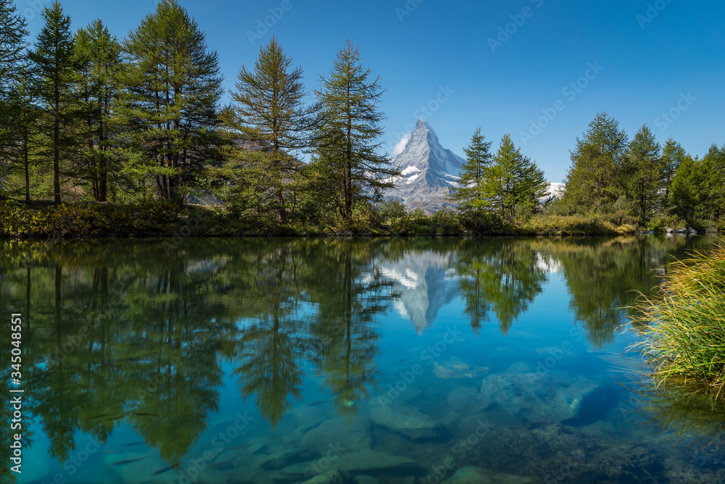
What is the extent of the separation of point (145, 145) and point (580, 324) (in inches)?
1044

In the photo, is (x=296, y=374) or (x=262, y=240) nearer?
(x=296, y=374)

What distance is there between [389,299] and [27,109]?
23960 mm

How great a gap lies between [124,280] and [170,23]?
2222 cm

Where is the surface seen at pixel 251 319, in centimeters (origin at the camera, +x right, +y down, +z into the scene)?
(-160, 112, 531)

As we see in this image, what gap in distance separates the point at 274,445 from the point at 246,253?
40.1 ft

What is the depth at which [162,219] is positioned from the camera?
2191 cm

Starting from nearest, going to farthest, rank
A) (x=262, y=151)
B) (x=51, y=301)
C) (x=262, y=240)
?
(x=51, y=301), (x=262, y=240), (x=262, y=151)

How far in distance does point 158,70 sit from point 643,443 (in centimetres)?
2838

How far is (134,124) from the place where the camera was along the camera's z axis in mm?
23766

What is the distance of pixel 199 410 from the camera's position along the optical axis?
2852 mm

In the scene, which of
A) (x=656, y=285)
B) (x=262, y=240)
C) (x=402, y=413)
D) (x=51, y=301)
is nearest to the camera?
(x=402, y=413)

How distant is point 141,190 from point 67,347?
964 inches

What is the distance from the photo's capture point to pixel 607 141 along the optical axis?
4322 cm

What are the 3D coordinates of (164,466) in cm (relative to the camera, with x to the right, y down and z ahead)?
(-119, 135, 221)

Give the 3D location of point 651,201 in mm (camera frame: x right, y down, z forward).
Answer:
(35540, -4950, 45250)

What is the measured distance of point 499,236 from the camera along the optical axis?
3025 cm

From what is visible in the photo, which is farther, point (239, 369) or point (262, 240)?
point (262, 240)

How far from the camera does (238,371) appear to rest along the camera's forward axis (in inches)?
140

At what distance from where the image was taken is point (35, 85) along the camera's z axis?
2012 cm

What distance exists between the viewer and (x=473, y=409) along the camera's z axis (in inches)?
116

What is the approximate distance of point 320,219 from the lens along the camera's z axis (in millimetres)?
26594

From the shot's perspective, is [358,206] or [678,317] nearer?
[678,317]
